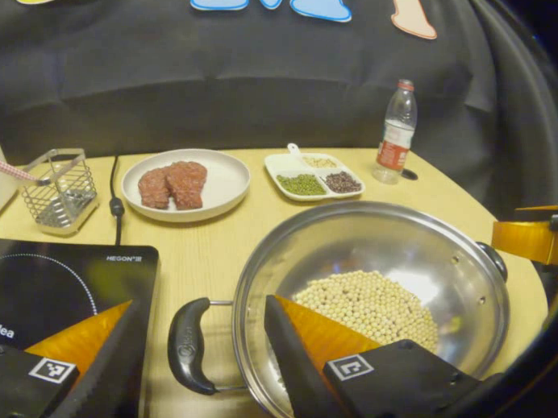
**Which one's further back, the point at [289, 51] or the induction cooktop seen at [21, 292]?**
I'd go with the point at [289, 51].

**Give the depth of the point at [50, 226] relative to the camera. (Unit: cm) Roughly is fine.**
The point at [50, 226] sits about 26 centimetres away.

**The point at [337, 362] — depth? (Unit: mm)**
I'd say 81 millimetres.

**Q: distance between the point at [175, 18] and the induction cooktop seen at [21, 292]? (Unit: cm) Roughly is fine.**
It comes to 57 centimetres.

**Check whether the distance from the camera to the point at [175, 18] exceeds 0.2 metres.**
yes

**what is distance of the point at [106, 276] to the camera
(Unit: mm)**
It's roughly 188 millimetres from the lens.

